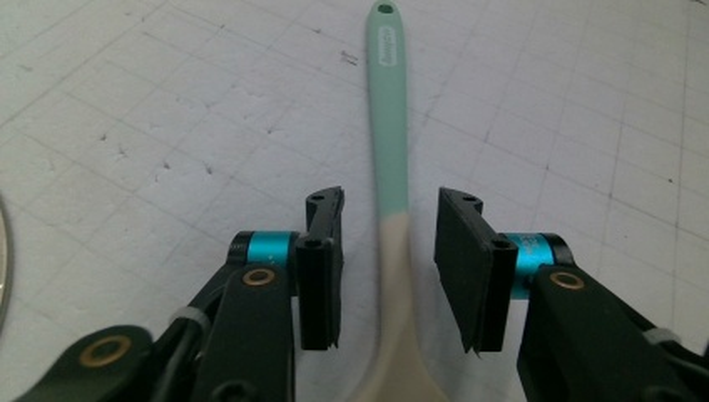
> Need depth of pixel (134,260) from the camera.
0.106 meters
> What depth does the camera see pixel (452,138) at?
0.136 meters
> Depth to pixel (134,228), please.
0.110 meters
> How far is pixel (134,228) located from pixel (134,260)?
0.010 meters
> Okay, pixel (301,205) versus pixel (611,153): which one's closer to the camera?
pixel (301,205)
> Find the distance between pixel (153,103) and the camera.
0.133 meters
